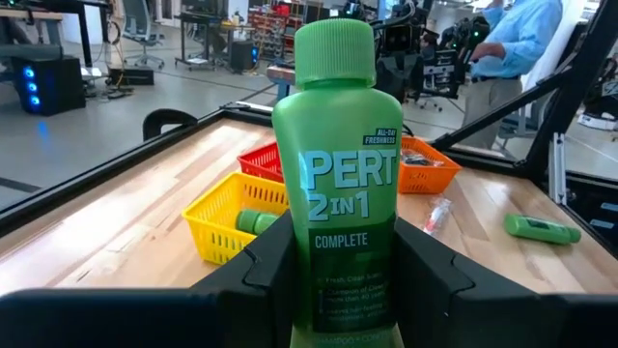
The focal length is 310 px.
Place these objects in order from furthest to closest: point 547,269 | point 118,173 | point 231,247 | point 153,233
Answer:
point 118,173 → point 547,269 → point 153,233 → point 231,247

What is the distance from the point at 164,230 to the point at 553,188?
0.81 meters

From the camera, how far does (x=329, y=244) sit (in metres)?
0.08

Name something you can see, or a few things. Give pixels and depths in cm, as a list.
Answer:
- bright green plastic shampoo bottle (335, 165): 7.9 cm

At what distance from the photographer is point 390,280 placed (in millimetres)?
86

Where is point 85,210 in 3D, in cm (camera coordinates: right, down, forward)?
(-31.3, 4.6, 43.0)

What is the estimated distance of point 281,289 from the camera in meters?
0.07

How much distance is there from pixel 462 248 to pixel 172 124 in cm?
66.8

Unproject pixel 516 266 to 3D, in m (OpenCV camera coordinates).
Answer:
(0.299, 0.130, 0.451)

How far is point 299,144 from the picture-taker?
0.266 ft

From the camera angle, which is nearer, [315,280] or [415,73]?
[315,280]

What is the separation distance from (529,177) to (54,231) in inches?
38.73

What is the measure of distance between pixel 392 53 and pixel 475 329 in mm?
565

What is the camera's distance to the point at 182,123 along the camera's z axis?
2.453 ft

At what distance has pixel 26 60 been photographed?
2702mm

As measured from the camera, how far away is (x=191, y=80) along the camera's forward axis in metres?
4.10

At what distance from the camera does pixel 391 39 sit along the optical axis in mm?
557

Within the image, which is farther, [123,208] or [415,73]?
[415,73]
